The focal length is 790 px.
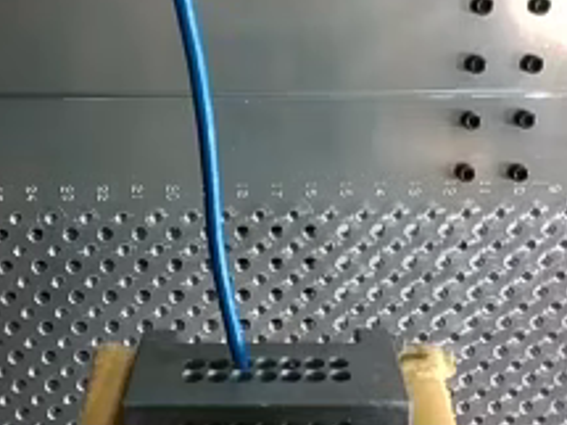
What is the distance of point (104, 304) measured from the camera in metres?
0.472

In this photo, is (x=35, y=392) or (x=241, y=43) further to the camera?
(x=35, y=392)

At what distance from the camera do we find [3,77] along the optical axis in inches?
16.86

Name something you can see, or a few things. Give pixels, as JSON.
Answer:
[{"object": "dark connector", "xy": [259, 376]}, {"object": "blue cable", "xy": [207, 157]}]

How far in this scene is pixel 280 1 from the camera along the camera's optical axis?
0.424 metres

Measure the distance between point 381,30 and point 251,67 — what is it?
0.071 m

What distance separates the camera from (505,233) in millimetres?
471

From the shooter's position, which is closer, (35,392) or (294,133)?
(294,133)

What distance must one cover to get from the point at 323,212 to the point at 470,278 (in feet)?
0.326

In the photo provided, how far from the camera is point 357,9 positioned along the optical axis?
1.402ft

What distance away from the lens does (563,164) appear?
46.0 centimetres

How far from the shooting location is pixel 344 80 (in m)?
0.438

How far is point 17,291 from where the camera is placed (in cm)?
46.7

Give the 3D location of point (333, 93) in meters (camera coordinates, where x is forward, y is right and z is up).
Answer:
(0.440, 0.027, 0.065)

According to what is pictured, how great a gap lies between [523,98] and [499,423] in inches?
8.23

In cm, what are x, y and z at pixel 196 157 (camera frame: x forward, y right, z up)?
(44.7, -4.9, 3.1)

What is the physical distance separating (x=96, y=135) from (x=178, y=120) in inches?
1.83

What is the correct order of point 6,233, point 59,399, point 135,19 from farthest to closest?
1. point 59,399
2. point 6,233
3. point 135,19
